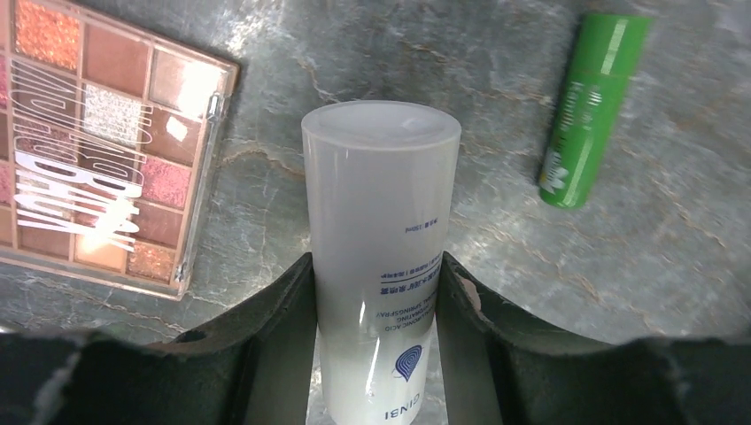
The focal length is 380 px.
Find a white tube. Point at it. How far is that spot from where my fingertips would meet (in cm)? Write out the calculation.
Where the fingertips would meet: at (376, 261), depth: about 14.9 cm
White tube: at (380, 266), depth: about 10.9 cm
Forward = object depth - fingertip depth = 10.9 - 14.9 = -4.0 cm
Right of the fingertips: about 0.2 cm
Down from the fingertips: about -0.4 cm
Total distance = sqrt(forward^2 + right^2 + down^2) = sqrt((-4.0)^2 + 0.2^2 + (-0.4)^2) = 4.0 cm
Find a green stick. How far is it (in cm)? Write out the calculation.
Location: (589, 115)
Edges: (558, 98), (617, 117)
Apparent size = sqrt((617 - 558)^2 + (117 - 98)^2) = 62 px
Physical size: about 2.1 cm
Distance = focal length * physical size / apparent size = 380 * 2.1 / 62 = 12.9 cm
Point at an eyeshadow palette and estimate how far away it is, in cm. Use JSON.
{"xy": [97, 150], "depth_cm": 13.1}
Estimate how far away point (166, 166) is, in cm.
13.7
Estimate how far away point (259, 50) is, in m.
0.127
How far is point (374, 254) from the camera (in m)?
0.107
